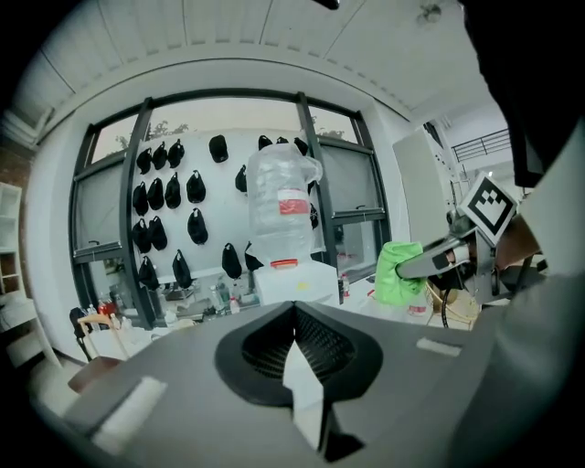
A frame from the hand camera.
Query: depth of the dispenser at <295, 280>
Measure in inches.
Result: approx. 17.4 inches
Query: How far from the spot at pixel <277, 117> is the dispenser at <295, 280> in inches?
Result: approx. 60.5 inches
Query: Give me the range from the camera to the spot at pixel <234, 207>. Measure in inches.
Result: approx. 39.8 inches
